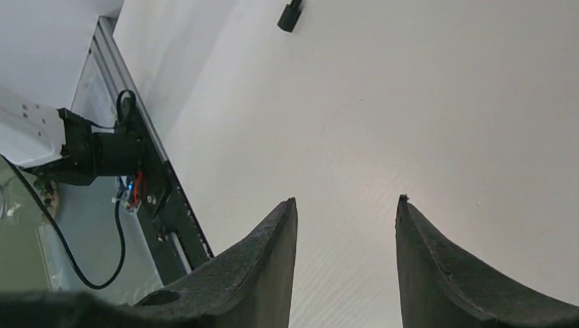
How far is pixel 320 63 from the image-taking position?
409mm

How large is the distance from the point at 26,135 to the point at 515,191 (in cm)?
50.0

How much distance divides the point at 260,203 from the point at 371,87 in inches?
7.19

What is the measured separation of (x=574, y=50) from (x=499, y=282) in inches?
8.96

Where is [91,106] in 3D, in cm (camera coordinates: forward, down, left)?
(86.5, -10.6, 35.8)

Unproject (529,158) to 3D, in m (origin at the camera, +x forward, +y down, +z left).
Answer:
(0.263, -0.003, -0.152)

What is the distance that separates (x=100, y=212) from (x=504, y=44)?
732 millimetres

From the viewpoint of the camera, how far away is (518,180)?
0.268 metres

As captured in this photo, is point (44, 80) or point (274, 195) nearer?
point (274, 195)

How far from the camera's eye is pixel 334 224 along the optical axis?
1.291ft

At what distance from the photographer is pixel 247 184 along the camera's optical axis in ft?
1.622

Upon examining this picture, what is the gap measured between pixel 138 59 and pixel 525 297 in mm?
726

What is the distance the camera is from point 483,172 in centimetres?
28.7

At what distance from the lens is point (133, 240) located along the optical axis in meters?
0.711

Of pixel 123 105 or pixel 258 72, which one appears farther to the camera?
pixel 123 105

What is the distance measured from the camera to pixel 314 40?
0.416m

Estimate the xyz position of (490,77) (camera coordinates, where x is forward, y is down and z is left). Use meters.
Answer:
(0.284, -0.059, -0.135)

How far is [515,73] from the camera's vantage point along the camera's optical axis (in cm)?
27.0

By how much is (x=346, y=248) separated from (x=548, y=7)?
0.241 metres

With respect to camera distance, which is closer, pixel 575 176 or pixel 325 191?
pixel 575 176

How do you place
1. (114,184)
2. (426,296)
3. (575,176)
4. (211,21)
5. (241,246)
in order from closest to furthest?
(426,296) → (241,246) → (575,176) → (211,21) → (114,184)

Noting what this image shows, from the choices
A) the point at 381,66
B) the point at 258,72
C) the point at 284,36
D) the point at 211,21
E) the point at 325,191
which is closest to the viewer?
the point at 381,66

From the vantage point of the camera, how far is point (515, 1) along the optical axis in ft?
0.885
